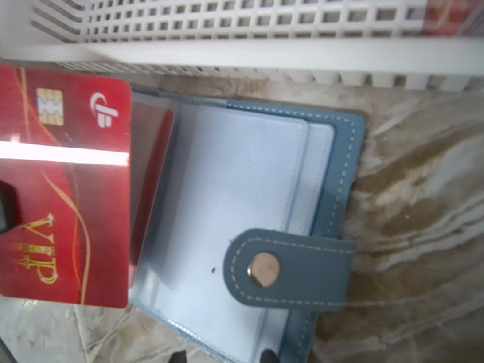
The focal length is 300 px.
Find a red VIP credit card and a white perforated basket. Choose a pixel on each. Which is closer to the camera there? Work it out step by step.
Red VIP credit card: pixel (53, 120), depth ~ 10.6 cm
White perforated basket: pixel (278, 6), depth ~ 12.6 cm
Compare the depths: 10.6 < 12.6
Closer: red VIP credit card
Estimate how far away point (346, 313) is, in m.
0.109
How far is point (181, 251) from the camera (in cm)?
13.8
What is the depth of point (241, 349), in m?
0.122
